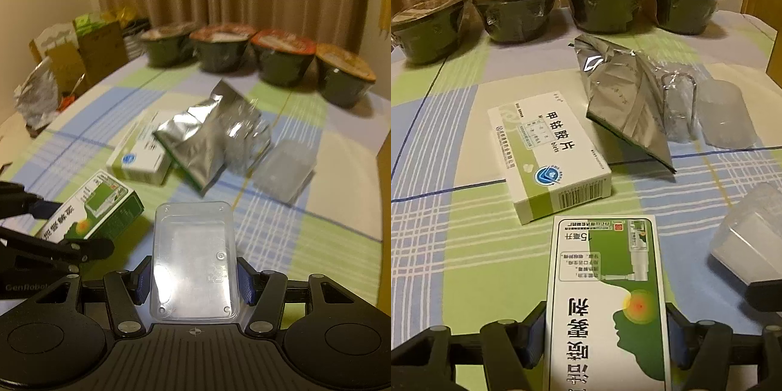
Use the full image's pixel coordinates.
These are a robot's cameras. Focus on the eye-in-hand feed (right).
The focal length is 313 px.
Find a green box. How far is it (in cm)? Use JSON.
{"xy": [607, 297], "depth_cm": 13.8}
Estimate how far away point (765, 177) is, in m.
0.249
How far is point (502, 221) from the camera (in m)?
0.217
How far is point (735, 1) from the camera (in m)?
0.554
